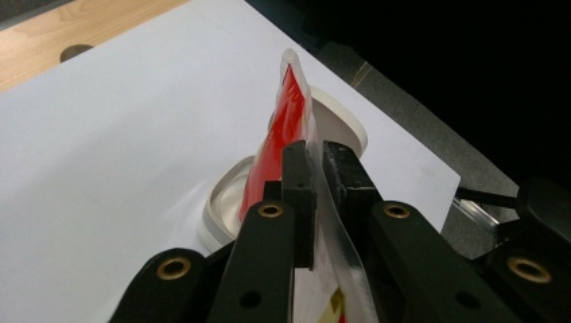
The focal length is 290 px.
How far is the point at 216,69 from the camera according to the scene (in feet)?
1.321

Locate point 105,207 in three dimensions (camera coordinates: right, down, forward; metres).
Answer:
(-0.179, 0.046, 0.289)

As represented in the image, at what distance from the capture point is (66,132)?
0.306 metres

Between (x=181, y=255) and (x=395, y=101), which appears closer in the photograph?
(x=181, y=255)

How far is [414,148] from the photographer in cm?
45.3

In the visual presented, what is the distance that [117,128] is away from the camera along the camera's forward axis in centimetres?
32.6

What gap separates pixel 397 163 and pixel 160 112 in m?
0.332

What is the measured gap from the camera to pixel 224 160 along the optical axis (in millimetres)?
351

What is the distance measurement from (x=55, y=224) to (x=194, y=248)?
0.419ft

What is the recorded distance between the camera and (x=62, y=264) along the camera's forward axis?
0.849 feet

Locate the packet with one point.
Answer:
[282, 127]

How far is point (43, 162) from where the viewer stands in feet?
0.944

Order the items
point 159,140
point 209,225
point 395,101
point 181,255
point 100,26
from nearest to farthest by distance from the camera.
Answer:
1. point 181,255
2. point 209,225
3. point 159,140
4. point 100,26
5. point 395,101

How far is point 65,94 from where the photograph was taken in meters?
0.322

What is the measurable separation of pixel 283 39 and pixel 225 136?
0.207m

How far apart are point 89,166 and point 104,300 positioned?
13.3 cm

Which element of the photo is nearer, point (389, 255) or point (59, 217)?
point (389, 255)

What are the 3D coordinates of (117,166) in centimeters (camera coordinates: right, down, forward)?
(-17.8, 0.5, 30.9)
